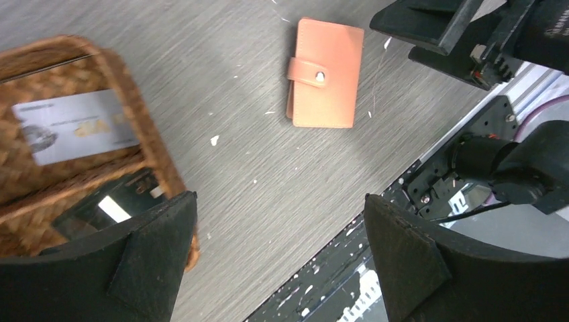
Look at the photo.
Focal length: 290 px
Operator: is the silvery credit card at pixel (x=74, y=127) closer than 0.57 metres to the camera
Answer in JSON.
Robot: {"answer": true}
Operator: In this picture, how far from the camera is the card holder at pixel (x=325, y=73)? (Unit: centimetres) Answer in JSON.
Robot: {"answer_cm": 29.3}
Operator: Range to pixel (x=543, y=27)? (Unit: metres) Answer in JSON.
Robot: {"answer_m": 0.191}
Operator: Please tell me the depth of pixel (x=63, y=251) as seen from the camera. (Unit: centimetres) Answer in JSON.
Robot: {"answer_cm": 7.5}
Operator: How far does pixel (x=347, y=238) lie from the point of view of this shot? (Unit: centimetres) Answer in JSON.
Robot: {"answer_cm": 37.7}
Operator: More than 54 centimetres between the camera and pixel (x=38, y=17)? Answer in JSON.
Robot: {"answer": false}
